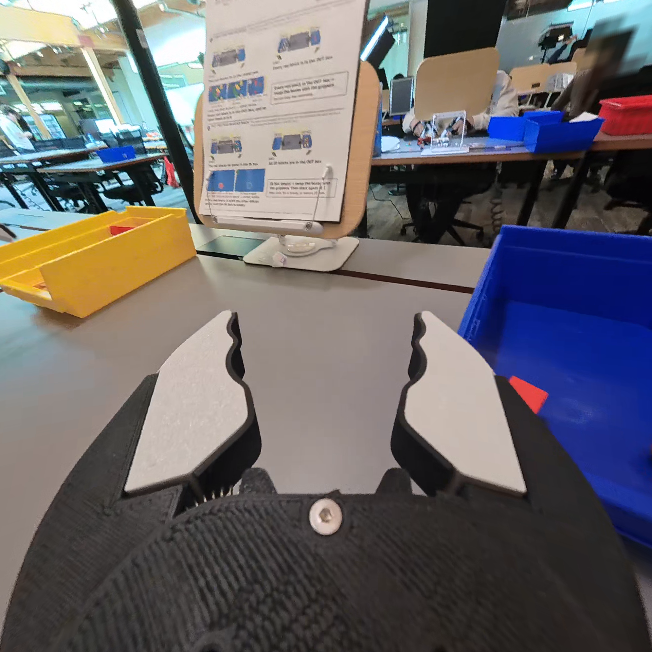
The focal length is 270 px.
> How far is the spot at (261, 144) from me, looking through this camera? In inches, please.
17.6 inches
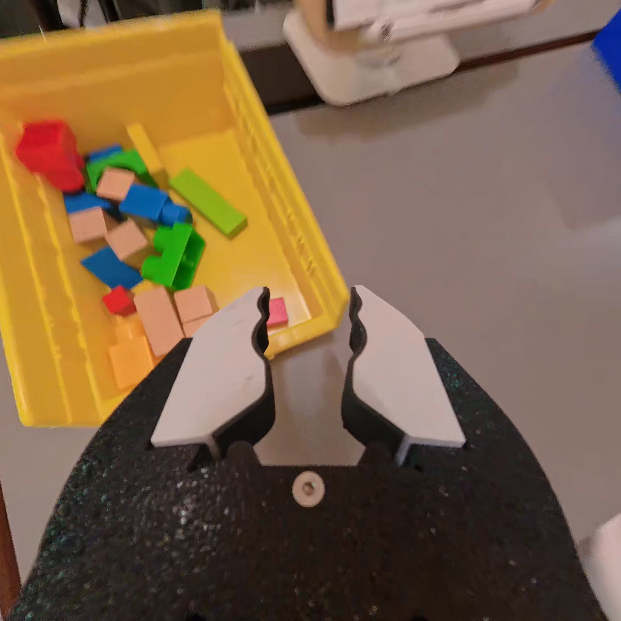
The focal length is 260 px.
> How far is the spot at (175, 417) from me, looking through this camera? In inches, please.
2.6 inches
